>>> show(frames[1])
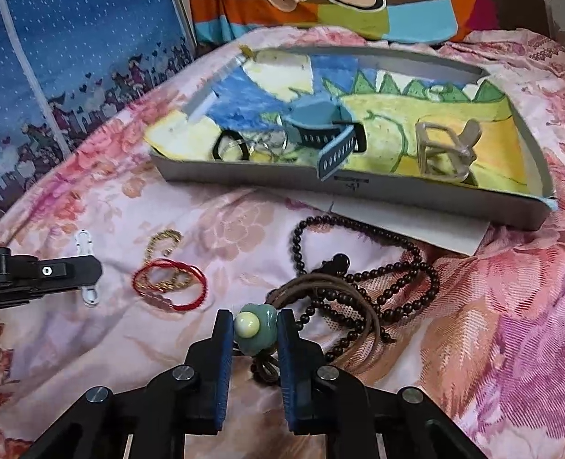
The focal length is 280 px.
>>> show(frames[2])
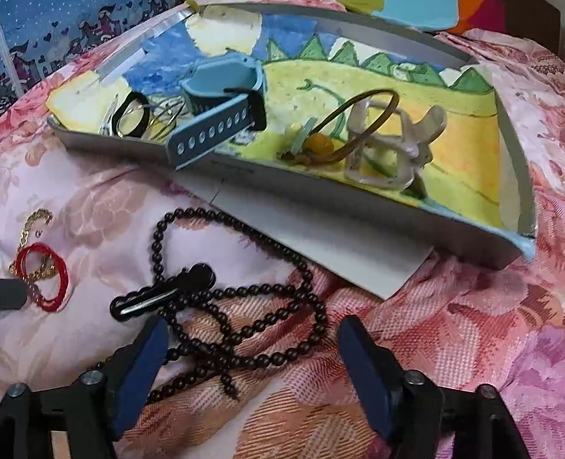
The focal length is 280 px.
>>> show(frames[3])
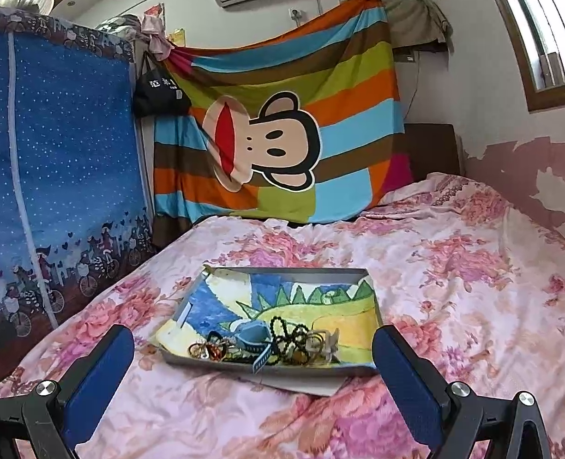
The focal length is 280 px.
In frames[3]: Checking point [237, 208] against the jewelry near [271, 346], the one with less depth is the jewelry near [271, 346].
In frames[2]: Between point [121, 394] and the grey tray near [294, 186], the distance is 0.11 m.
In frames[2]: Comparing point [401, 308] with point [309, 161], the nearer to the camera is point [401, 308].
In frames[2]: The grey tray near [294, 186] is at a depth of 0.13 m.
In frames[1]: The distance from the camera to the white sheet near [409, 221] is 0.18 m.
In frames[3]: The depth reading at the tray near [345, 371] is 0.35 m.
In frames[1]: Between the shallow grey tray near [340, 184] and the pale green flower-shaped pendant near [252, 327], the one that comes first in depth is the pale green flower-shaped pendant.
